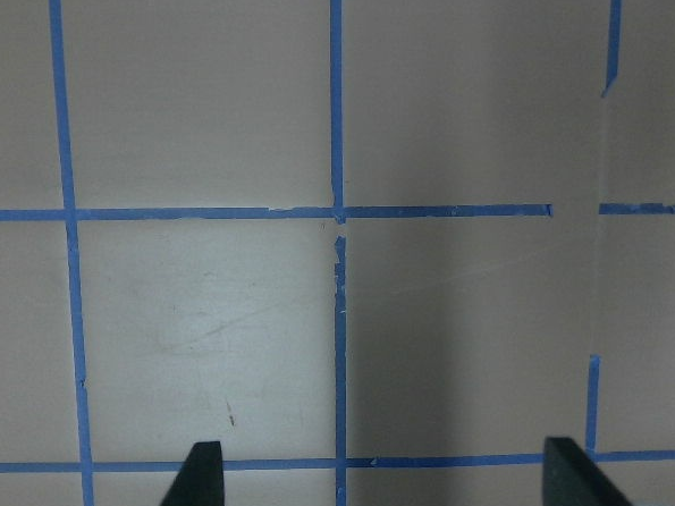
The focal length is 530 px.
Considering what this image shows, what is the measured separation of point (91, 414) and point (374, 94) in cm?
39.1

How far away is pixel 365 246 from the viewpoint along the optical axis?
0.476 metres

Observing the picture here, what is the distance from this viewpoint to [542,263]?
481 mm

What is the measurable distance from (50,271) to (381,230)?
300 mm

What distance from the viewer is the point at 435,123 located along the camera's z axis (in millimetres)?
465

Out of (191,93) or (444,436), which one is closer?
(191,93)

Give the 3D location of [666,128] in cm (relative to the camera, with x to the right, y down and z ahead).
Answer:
(29.3, -11.1, 46.9)

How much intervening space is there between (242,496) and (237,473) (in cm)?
2.4

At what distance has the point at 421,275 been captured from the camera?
1.575 ft

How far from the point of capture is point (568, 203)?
1.558ft

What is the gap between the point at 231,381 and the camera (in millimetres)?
488

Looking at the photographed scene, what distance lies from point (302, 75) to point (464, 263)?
0.220 metres

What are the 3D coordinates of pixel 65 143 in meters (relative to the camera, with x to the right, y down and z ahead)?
(-0.237, -0.095, 0.460)

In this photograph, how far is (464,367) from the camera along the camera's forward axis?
49.0 cm

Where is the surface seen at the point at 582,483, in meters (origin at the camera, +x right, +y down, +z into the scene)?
(0.056, 0.053, 0.119)

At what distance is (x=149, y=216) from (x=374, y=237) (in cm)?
20.2

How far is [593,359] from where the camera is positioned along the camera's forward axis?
49.2cm

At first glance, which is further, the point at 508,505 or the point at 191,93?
the point at 508,505

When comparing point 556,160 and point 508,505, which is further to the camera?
point 508,505

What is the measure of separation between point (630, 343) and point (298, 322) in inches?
12.23

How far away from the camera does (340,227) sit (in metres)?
0.474
